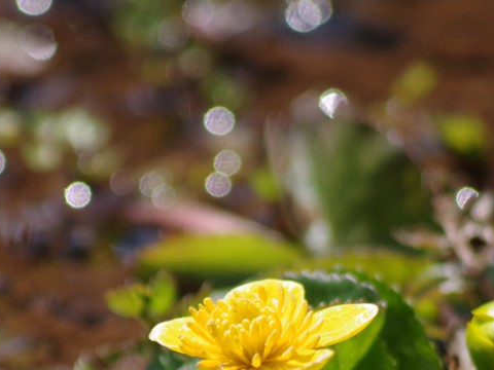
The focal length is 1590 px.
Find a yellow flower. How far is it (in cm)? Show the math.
Position in the image: (258, 337)
Endpoints: (151, 339), (377, 311)
Size in the image = sqrt((377 - 151)**2 + (339 - 311)**2) = 228 px
True size ~ 3.9 cm
Depth = focal length * true size / size in the image = 1590 * 3.9 / 228 = 27.2 cm
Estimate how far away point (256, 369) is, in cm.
27.2
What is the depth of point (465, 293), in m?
0.342
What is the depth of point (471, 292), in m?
0.342
